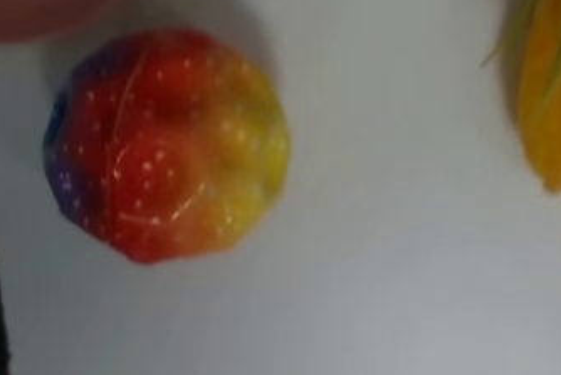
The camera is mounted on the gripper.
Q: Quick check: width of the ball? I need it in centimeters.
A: 6.3 cm
